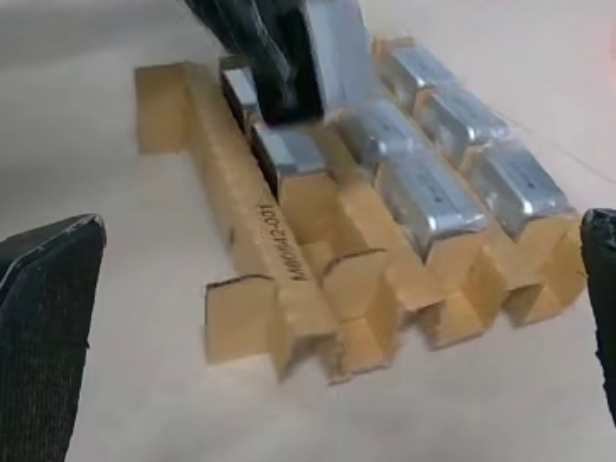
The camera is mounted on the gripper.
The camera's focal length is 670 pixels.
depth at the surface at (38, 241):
8.1 centimetres
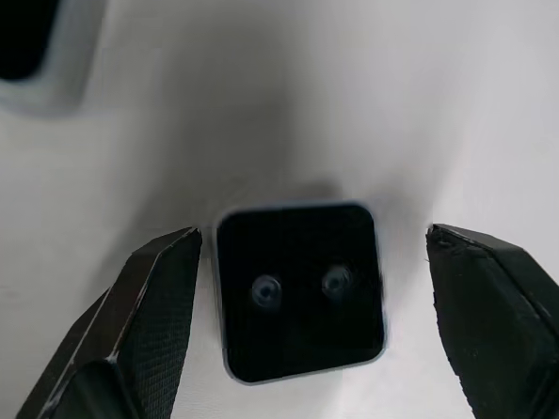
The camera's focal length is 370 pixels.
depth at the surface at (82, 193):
10.1 centimetres
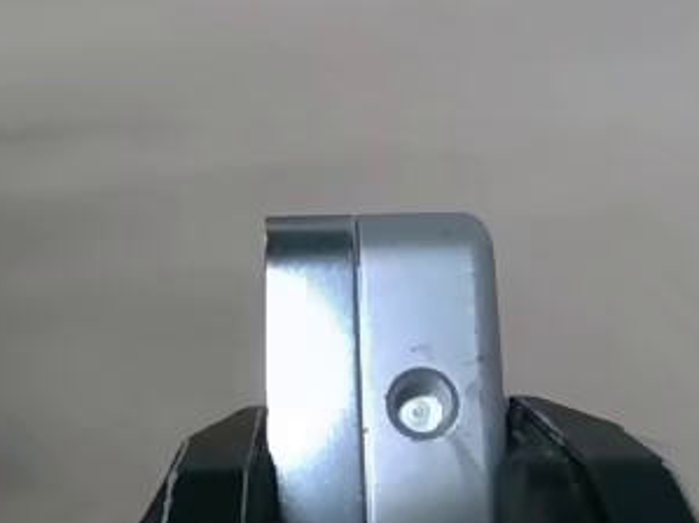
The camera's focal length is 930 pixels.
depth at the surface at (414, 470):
8.5 centimetres
